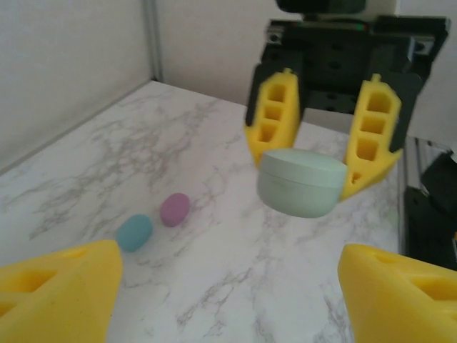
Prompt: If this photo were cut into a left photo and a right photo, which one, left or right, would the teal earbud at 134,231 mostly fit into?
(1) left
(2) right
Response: 1

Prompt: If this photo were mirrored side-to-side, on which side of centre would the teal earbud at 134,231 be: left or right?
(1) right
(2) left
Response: 1

